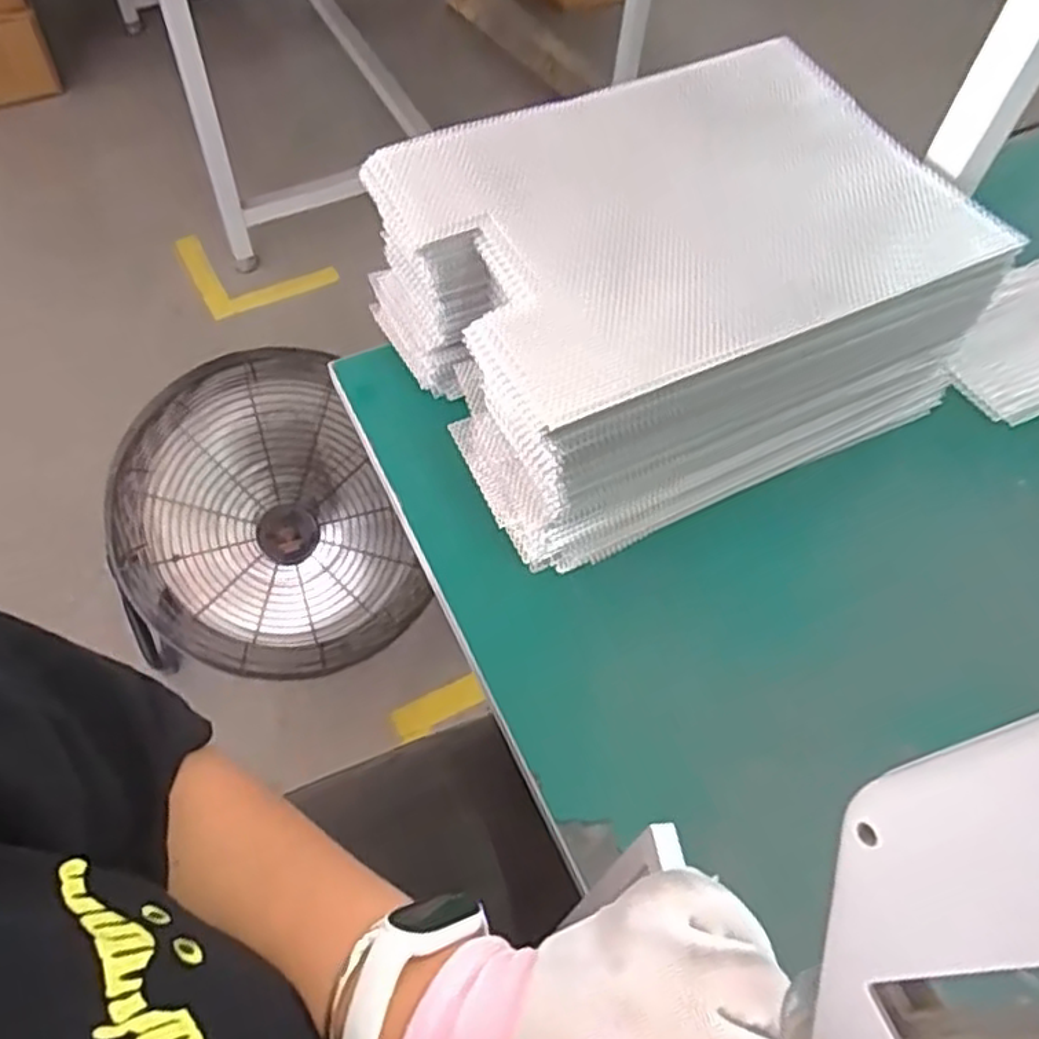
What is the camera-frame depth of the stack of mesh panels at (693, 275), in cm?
57.0
